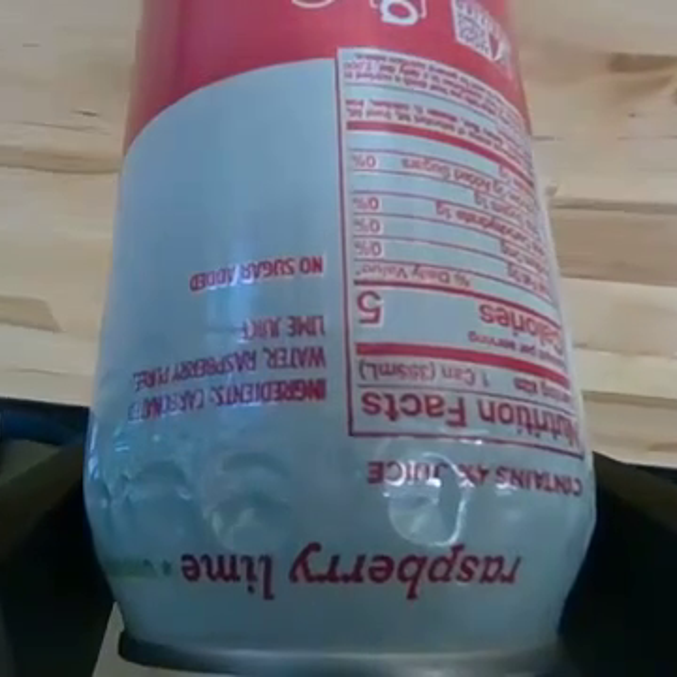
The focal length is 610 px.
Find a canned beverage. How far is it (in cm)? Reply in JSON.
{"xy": [341, 472], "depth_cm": 6.4}
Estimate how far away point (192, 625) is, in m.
0.065
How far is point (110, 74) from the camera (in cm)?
16.1
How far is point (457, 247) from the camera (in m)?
0.075
